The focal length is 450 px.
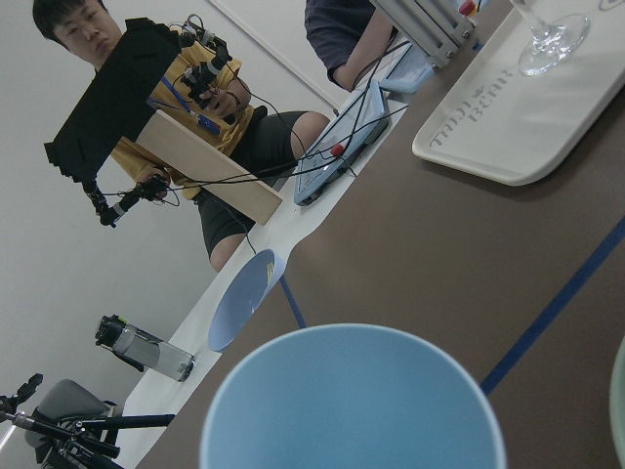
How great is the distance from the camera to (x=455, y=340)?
33.3 cm

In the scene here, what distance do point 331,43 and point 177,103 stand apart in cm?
58.1

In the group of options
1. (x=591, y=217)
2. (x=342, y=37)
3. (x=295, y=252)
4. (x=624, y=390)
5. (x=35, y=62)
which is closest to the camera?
(x=624, y=390)

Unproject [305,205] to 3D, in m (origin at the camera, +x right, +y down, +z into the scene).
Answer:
(-0.018, -0.073, 1.058)

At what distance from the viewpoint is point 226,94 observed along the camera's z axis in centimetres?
131.4

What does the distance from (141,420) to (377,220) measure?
0.703 m

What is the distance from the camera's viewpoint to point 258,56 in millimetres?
2331

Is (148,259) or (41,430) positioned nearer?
(41,430)

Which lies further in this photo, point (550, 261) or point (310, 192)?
point (310, 192)

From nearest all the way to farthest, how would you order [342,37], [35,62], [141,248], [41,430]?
[41,430] → [342,37] → [35,62] → [141,248]

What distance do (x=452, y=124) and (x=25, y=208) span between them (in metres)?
2.346

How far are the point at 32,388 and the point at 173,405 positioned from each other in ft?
0.963

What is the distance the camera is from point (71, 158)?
43.01 inches

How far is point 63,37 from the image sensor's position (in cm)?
147.4

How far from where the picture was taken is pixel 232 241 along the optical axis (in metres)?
1.384

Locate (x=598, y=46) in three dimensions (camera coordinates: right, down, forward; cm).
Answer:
(24.1, -16.1, 38.1)

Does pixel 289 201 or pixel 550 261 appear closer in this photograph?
pixel 550 261

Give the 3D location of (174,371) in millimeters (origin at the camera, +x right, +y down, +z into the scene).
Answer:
(-324, 315, 1061)

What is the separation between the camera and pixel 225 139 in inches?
61.34

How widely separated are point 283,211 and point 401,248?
2.455 ft

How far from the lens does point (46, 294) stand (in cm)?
236.8

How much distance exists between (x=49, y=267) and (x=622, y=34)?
2567 mm

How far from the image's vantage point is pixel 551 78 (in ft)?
1.338
